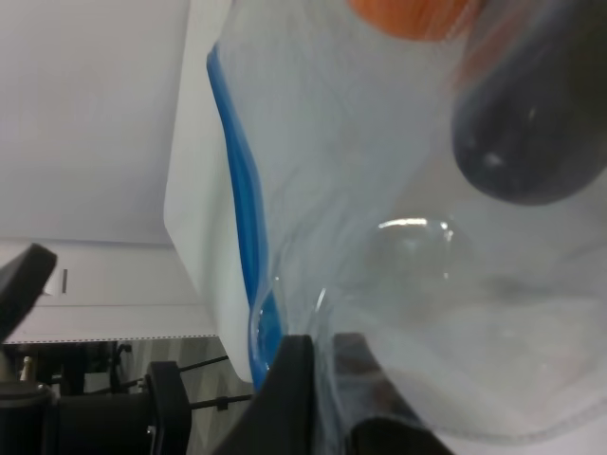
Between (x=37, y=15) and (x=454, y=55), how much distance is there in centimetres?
61.6

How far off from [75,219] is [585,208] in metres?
0.797

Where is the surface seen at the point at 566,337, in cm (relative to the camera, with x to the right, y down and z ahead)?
(9.8, 3.9, 21.3)

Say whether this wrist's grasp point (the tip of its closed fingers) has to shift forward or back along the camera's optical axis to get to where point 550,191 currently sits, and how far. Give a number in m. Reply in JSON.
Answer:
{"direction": "forward", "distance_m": 0.106}

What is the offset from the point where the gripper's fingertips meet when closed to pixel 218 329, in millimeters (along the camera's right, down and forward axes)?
(-90, 70, 470)

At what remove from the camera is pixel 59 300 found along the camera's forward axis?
143.1 centimetres

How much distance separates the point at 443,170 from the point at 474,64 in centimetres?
5.1

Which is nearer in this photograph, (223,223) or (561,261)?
(561,261)

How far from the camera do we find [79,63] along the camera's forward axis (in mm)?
759

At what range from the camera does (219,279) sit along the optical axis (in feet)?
1.962

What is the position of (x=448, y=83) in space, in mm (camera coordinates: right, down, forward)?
(73, -74, 287)

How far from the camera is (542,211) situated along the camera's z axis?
0.229m

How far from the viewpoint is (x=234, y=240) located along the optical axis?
0.563 metres

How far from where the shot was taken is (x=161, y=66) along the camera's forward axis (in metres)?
0.796

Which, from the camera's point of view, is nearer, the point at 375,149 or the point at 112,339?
the point at 375,149

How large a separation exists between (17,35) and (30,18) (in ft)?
0.090

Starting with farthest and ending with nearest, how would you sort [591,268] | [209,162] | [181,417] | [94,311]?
[94,311] → [209,162] → [181,417] → [591,268]

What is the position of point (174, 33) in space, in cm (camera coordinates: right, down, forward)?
(-17.3, -26.8, 77.9)

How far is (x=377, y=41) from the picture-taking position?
0.341 m

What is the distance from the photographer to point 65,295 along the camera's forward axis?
1431mm

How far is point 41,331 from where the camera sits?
1.450 meters

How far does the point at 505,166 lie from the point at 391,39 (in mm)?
123

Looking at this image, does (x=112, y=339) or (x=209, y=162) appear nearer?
(x=209, y=162)

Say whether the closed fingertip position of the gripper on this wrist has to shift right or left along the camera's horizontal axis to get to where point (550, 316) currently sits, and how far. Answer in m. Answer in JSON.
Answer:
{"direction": "right", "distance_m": 0.090}

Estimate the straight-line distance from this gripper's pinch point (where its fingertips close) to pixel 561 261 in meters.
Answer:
0.139

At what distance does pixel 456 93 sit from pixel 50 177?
2.290ft

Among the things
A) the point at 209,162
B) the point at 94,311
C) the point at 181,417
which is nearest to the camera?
the point at 181,417
